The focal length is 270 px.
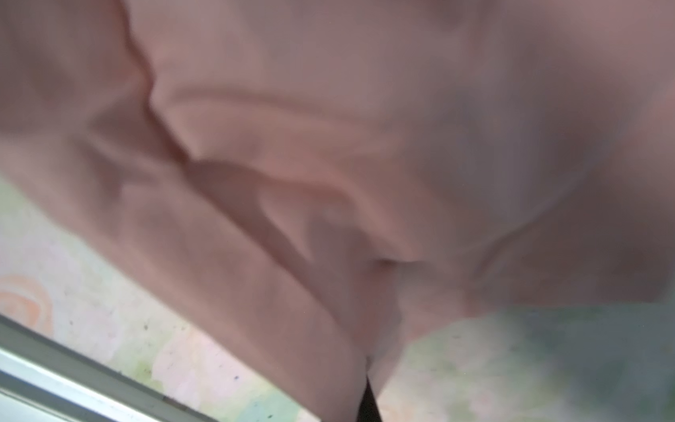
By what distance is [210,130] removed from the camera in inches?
4.41

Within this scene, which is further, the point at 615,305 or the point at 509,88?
the point at 615,305

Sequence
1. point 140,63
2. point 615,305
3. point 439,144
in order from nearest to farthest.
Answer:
point 140,63 < point 439,144 < point 615,305

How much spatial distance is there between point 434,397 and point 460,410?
21mm

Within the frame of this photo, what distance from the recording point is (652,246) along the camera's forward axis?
14.3 cm

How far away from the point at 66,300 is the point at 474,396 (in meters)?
0.215

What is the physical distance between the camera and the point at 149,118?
4.37 inches

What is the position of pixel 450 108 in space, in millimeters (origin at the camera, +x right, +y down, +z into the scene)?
(53, -44, 127)

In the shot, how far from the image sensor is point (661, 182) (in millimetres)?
138

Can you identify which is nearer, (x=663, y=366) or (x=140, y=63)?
(x=140, y=63)

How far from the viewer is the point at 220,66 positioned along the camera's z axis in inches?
4.31

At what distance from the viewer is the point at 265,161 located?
0.119 meters

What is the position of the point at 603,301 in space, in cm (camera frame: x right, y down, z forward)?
(16.2, 5.1, 15.4)

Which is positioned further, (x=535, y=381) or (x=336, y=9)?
(x=535, y=381)

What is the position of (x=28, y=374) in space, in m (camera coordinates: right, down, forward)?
(-0.138, 0.069, 0.121)

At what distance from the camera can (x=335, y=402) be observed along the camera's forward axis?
0.074 metres

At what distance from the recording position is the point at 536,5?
121 millimetres

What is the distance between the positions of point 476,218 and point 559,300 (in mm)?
78

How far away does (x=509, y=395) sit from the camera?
0.158 meters

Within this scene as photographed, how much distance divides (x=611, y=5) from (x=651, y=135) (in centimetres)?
6.5

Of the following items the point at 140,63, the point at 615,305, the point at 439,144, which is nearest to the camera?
the point at 140,63

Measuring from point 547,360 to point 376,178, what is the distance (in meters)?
0.157

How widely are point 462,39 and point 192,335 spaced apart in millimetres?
179
